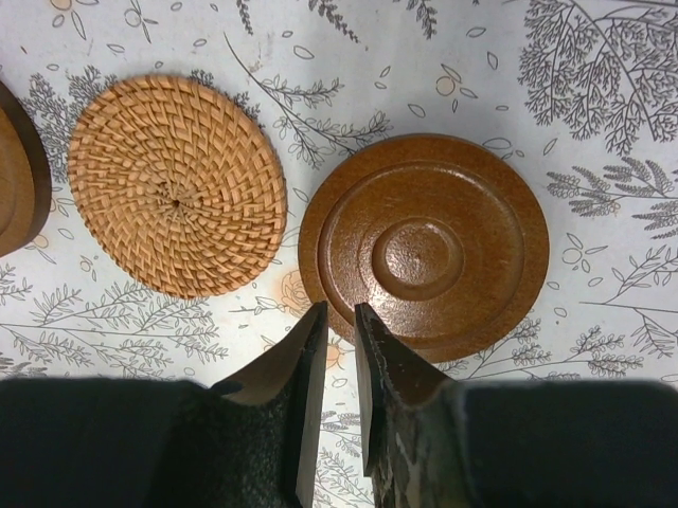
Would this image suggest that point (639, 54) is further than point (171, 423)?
Yes

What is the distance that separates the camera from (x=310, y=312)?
12.8 centimetres

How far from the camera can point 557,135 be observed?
167mm

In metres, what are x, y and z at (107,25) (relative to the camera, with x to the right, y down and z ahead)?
(-0.099, -0.098, 0.172)

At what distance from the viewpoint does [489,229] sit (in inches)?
6.90

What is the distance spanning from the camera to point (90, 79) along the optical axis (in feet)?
0.597

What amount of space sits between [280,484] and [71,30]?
0.664ft

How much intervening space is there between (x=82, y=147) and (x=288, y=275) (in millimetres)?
112

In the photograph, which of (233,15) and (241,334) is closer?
(233,15)

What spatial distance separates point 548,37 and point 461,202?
6.8 centimetres

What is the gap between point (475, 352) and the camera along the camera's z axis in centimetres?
20.0

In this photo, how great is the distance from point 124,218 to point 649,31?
0.233 metres

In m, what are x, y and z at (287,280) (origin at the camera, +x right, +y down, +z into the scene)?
(-0.028, 0.011, 0.210)

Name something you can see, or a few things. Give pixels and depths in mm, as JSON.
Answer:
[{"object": "woven coaster", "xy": [175, 185], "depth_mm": 191}]

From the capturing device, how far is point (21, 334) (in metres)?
0.251

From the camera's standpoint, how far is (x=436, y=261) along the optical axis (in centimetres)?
18.9

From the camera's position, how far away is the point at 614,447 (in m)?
0.031

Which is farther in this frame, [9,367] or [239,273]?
[9,367]
